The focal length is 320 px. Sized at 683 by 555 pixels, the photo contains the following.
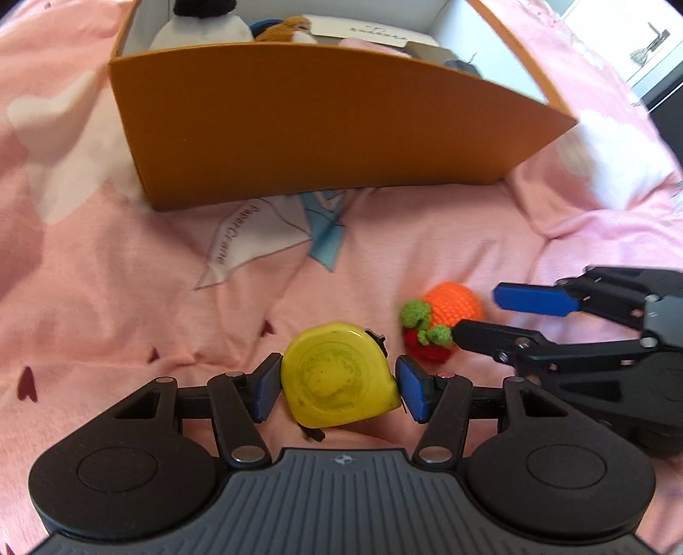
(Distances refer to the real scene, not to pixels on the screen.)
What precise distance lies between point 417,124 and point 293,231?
90 mm

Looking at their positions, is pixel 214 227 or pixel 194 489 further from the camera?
pixel 214 227

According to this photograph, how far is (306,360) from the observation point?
0.127m

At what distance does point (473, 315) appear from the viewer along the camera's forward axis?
176 millimetres

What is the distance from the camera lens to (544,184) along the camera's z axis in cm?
25.0

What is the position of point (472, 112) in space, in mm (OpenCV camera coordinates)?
(65, -85, 132)

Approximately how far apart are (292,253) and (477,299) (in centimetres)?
11.4

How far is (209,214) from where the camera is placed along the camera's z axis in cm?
16.1

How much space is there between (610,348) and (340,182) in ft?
0.554

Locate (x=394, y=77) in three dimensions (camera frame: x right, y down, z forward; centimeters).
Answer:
(1.9, -7.7, 9.9)

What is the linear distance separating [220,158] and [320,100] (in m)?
0.050

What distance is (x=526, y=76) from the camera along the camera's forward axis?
0.616 ft

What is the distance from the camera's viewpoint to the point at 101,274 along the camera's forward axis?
108 mm

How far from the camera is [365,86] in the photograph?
0.334ft

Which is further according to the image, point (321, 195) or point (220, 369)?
point (321, 195)

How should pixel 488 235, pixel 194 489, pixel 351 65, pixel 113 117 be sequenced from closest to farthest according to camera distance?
1. pixel 194 489
2. pixel 351 65
3. pixel 113 117
4. pixel 488 235

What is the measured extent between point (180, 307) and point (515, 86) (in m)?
0.295

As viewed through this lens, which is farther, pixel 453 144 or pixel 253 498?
pixel 453 144

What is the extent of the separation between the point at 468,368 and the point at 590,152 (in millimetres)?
238

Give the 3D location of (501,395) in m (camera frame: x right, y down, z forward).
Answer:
(0.049, 0.034, 0.085)

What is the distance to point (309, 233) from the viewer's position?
0.184m

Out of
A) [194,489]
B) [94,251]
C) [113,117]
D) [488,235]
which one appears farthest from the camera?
[488,235]

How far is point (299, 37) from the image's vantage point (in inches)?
5.33
